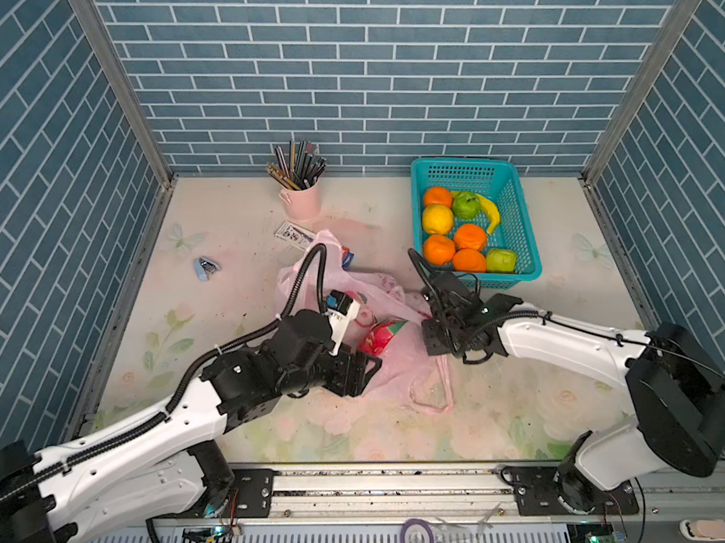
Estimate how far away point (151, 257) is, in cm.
106.9
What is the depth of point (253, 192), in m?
1.216
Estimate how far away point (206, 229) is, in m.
1.112
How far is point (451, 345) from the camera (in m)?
0.753
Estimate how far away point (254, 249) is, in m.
1.076
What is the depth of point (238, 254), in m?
1.077
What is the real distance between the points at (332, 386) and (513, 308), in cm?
29.1
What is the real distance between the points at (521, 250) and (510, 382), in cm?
28.3
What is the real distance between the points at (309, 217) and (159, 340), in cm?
43.6
